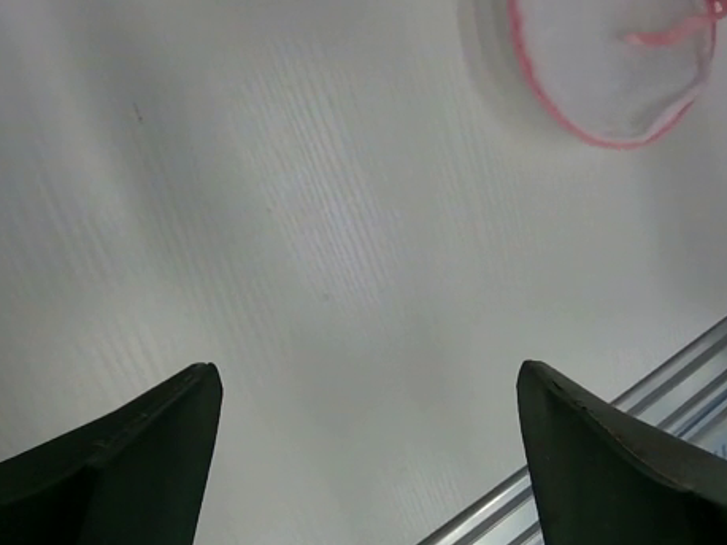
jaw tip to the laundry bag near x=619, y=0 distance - 13 in
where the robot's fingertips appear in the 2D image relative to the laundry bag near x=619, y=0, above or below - below
